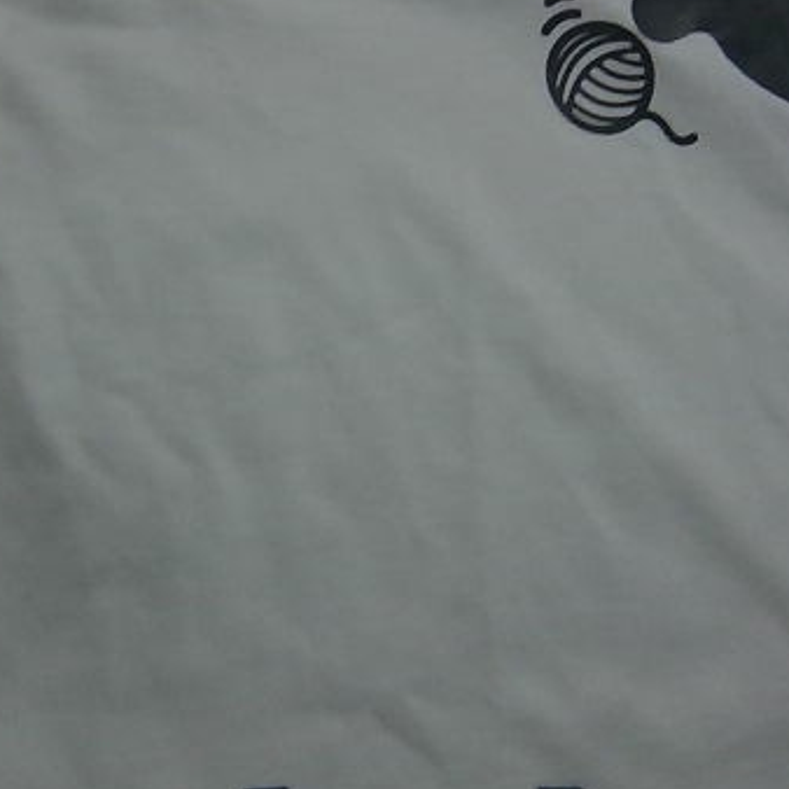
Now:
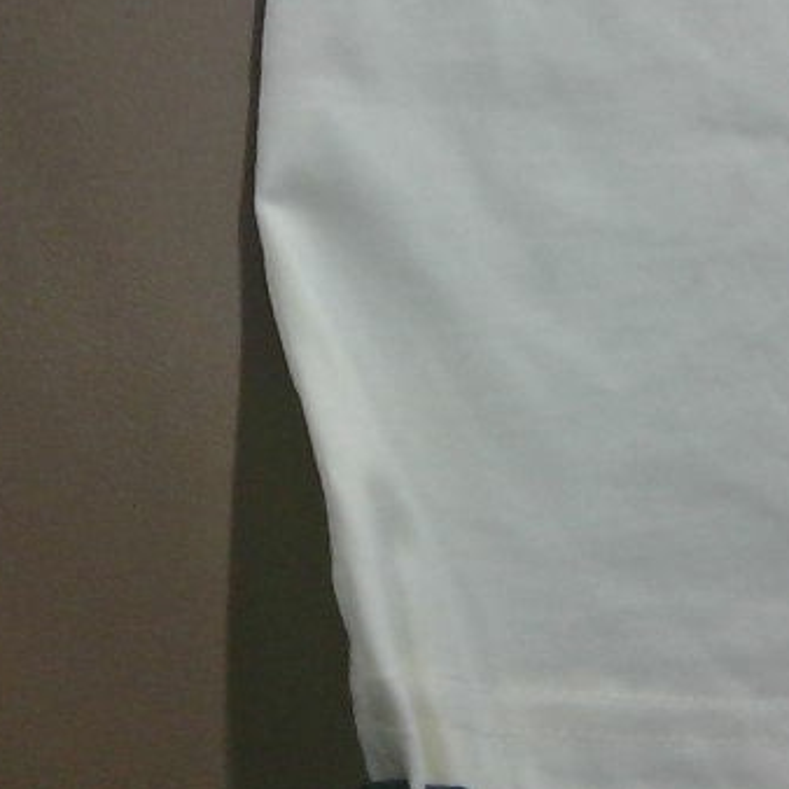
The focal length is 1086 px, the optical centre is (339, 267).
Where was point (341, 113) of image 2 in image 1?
out of view
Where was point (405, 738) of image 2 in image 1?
out of view
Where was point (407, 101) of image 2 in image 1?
[20, 720]
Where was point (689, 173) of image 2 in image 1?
[280, 758]
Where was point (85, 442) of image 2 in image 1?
out of view
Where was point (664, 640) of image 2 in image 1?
out of view
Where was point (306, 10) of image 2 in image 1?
out of view
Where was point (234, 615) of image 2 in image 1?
out of view
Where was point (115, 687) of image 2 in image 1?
out of view
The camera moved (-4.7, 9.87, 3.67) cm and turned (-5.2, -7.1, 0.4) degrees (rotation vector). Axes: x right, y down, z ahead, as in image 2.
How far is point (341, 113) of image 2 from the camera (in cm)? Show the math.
In image 1: out of view, so can't triangulate
Depth by eye ≈ 18.8 cm
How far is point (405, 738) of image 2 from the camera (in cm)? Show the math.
In image 1: out of view, so can't triangulate
Depth by eye ≈ 16.8 cm
